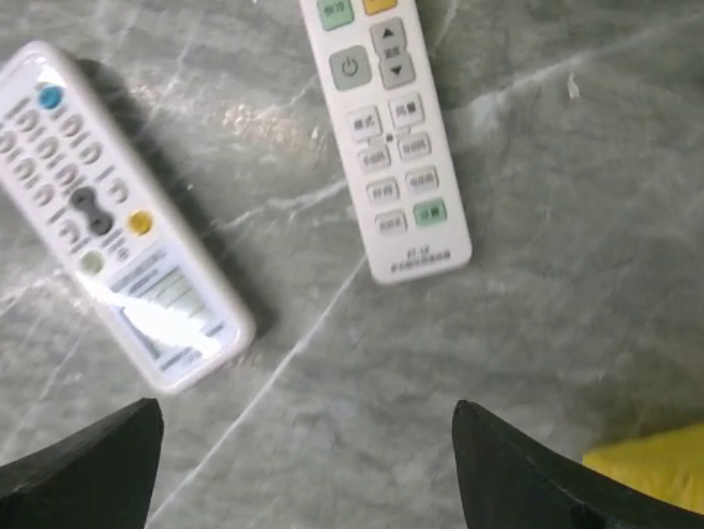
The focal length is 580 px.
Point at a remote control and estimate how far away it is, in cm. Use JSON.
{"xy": [38, 123], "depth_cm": 20.4}
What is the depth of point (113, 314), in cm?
21.7
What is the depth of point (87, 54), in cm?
21.7
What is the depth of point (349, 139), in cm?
19.2
